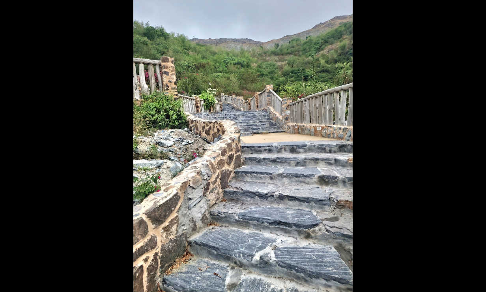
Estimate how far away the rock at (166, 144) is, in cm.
403.9
